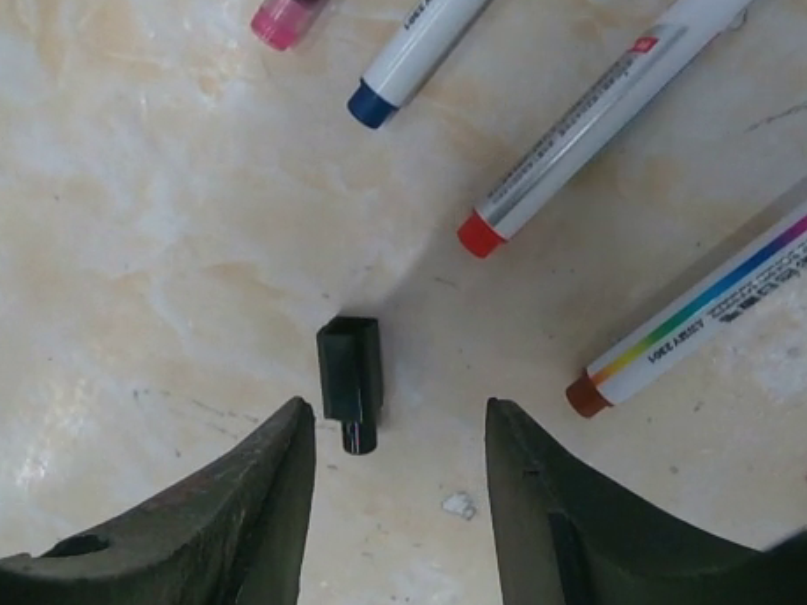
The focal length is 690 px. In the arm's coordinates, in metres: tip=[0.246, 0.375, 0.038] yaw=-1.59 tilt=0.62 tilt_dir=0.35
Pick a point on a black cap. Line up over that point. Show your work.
Black cap: pixel (348, 380)
Going straight down, the gripper lands at: (427, 364)
Gap right in the image ≈ -0.016 m
Gap up in the image ≈ -0.001 m
Image right, in the arm's axes = (cos(yaw), sin(yaw)) = (cos(-1.59), sin(-1.59)) = (-0.019, -1.000)
Image up, in the arm's axes = (-sin(yaw), cos(yaw)) = (1.000, -0.019)
Move = gap right × image right + gap up × image up = -0.016 × (-0.019, -1.000) + (-0.001) × (1.000, -0.019) = (-0.001, 0.016) m
Goal = tip + move = (0.246, 0.375) + (-0.001, 0.016) = (0.245, 0.391) m
Length of the move = √((-0.001)² + 0.016²) = 0.016 m
Lined up to begin with (within 0.02 m)? 0.016 < 0.02, so yes
